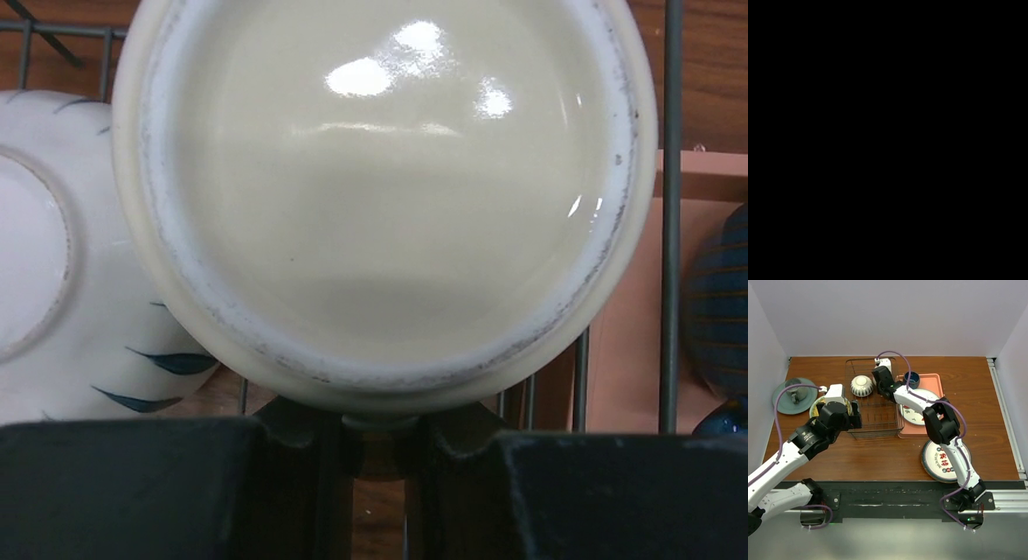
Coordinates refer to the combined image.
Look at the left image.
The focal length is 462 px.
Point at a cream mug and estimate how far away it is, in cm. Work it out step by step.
Pixel: (386, 175)
Edge pixels: (124, 206), (648, 206)
Size in the image = 648 - 124 = 524 px
Actual size: about 9.0 cm
Distance from the camera = focal length * actual size / size in the image = 462 * 9.0 / 524 = 7.9 cm
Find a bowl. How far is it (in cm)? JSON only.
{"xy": [47, 269], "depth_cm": 10.8}
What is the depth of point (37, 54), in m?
0.191
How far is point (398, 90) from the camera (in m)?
0.078
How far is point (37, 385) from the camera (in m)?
0.111
